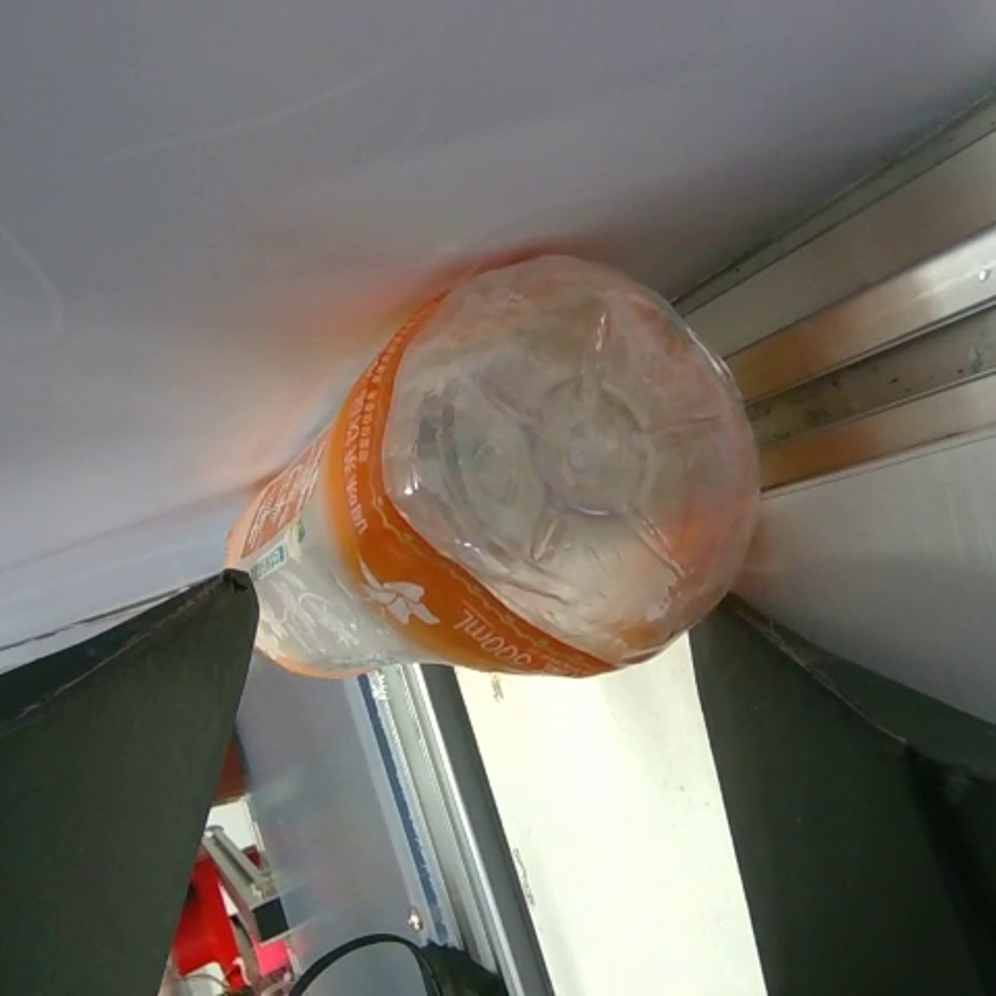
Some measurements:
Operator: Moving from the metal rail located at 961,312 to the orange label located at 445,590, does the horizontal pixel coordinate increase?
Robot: no
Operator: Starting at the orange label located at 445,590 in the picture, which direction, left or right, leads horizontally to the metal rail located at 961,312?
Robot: right
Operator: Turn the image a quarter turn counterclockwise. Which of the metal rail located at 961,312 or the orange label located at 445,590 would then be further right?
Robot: the orange label
